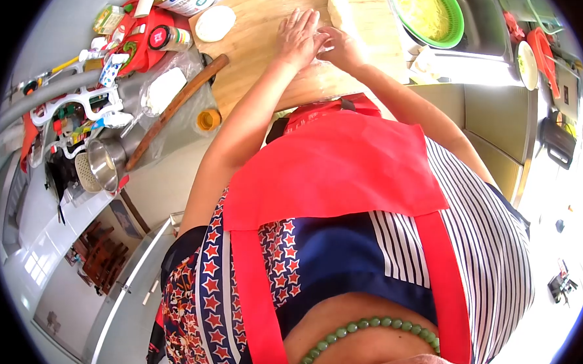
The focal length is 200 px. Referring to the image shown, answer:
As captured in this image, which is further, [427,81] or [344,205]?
[427,81]

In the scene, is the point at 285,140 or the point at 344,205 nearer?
the point at 344,205

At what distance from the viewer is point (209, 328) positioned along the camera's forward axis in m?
0.117

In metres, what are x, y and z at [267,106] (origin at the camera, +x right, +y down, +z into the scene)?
(-0.040, -0.127, 0.320)

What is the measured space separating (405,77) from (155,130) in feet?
2.387

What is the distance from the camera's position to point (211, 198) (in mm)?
231

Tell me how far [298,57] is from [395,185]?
30.4cm

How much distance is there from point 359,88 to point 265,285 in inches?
18.86

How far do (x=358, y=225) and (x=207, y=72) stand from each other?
0.469 metres

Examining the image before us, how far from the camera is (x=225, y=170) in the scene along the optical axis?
26.6cm

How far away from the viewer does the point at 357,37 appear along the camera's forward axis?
34.3cm

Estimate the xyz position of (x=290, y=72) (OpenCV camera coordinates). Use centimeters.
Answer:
(-0.2, -20.5, 33.5)

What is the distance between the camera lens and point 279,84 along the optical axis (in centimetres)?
33.0

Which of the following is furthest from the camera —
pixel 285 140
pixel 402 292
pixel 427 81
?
pixel 427 81

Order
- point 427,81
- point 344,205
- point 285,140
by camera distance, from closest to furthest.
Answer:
point 344,205, point 285,140, point 427,81

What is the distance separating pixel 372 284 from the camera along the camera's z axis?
107 mm

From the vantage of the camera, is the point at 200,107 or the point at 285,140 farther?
the point at 200,107

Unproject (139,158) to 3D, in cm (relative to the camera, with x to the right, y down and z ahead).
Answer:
(-56.3, -9.0, 58.3)

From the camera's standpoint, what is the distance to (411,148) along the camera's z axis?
0.179 m

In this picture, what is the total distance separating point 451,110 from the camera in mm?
1116

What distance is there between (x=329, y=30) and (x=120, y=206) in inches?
121.34

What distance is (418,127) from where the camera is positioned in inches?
7.93

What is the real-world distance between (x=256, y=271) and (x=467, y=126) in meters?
1.744
